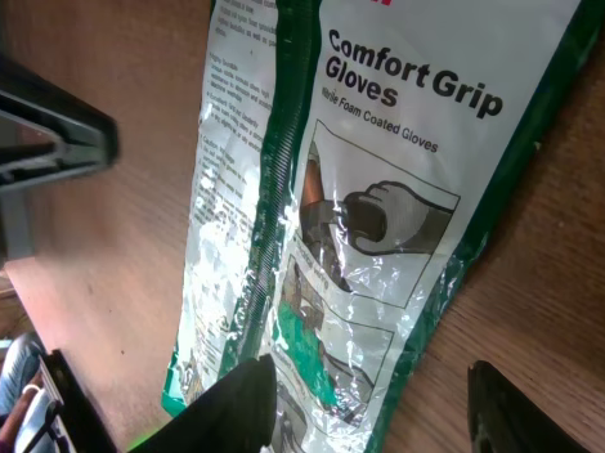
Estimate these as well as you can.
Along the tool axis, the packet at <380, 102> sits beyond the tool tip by 1.6in.
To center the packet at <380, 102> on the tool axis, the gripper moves 0.2in to the right and 2.2in up.
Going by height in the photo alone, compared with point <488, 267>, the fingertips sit lower.
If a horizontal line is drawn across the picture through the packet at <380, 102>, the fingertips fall below it.
